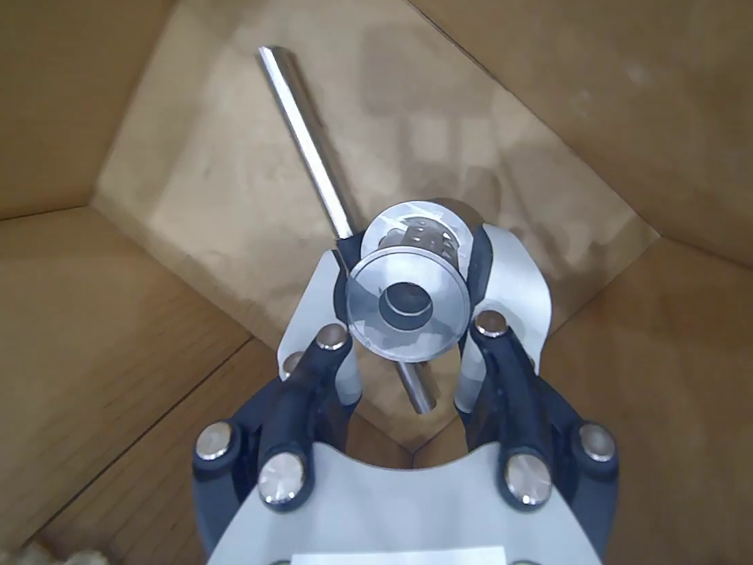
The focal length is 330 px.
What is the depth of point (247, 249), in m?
0.219
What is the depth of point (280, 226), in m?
0.214
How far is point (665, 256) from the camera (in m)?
0.184
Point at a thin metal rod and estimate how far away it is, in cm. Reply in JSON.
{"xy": [283, 76], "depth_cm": 17.9}
